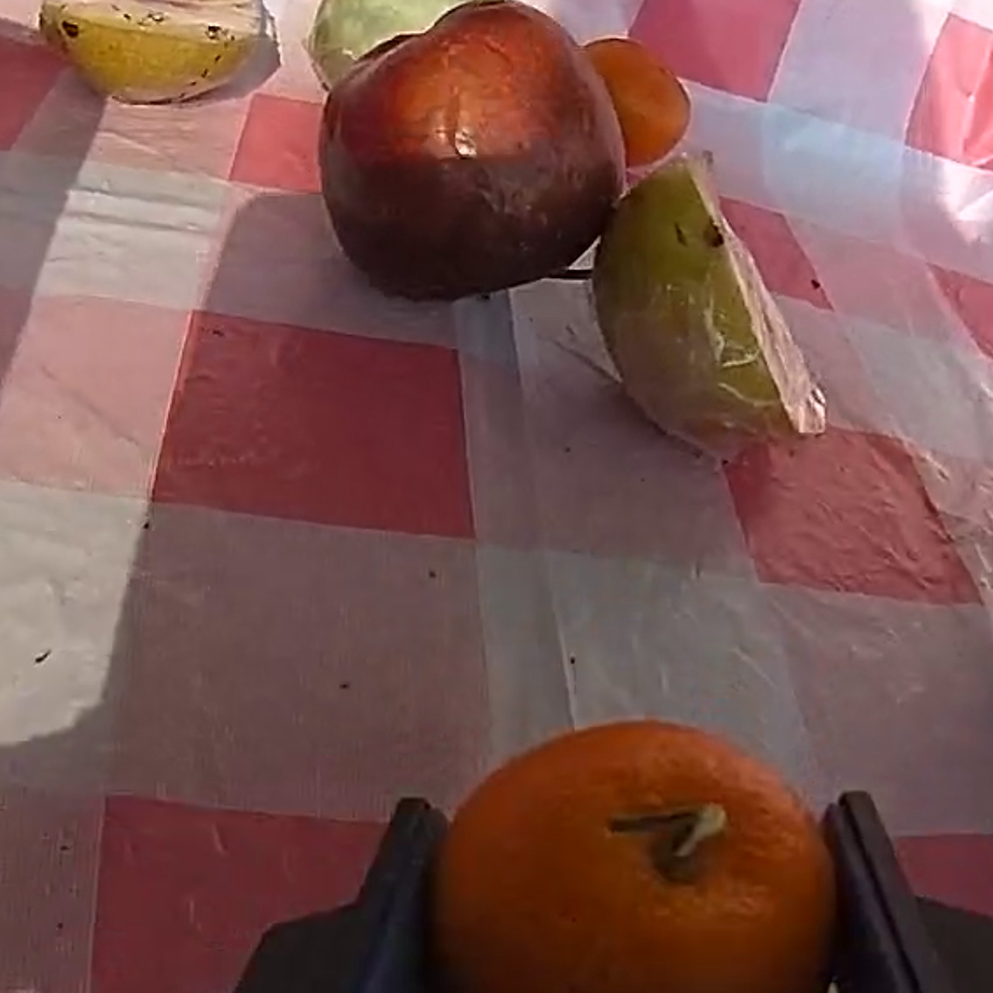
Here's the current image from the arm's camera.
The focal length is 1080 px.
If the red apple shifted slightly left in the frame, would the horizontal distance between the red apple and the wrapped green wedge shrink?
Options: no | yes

no

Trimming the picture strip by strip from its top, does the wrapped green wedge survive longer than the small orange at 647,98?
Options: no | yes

yes

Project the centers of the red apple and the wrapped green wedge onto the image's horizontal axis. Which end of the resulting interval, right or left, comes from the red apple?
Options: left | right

left

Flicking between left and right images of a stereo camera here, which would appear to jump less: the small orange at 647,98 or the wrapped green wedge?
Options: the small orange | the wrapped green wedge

the small orange

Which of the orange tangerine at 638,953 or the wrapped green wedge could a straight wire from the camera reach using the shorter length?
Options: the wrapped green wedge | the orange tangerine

the orange tangerine

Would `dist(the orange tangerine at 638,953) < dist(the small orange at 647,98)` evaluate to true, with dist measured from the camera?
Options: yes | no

yes

